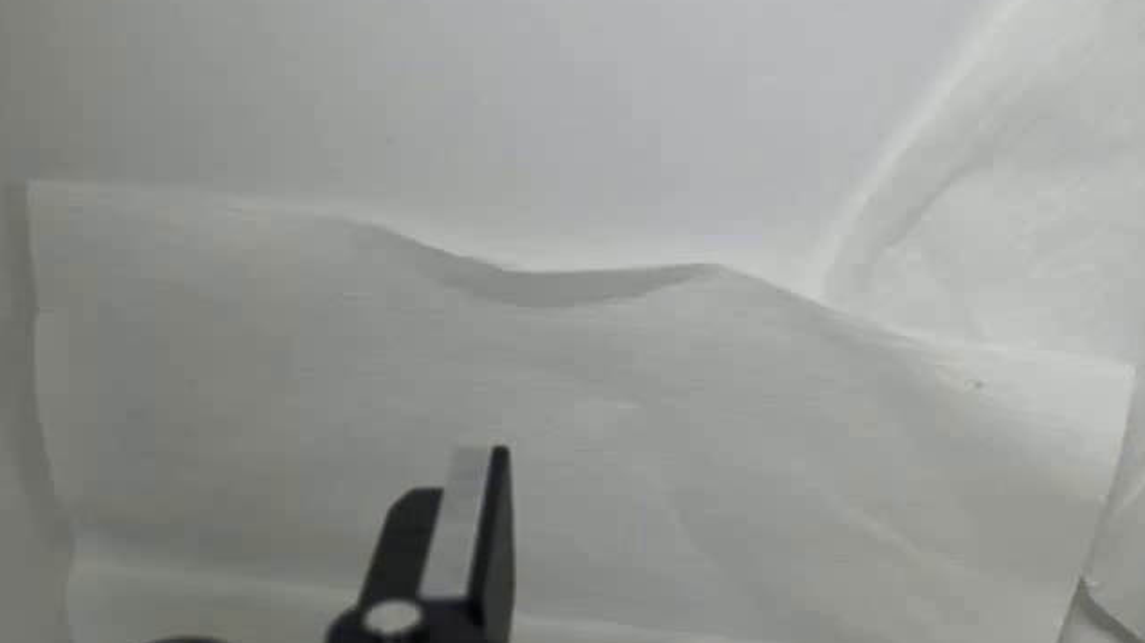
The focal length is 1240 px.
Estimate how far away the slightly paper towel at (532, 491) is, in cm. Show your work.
Actual size ≈ 20.3 cm
Opposite edges: (43, 422), (1080, 569)
Apparent size = sqrt((1080 - 43)^2 + (569 - 422)^2) = 1047 px
Depth = focal length * actual size / apparent size = 1240 * 20.3 / 1047 = 24.0 cm
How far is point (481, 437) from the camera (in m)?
0.237
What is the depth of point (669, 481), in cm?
23.5
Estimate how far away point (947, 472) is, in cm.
22.6
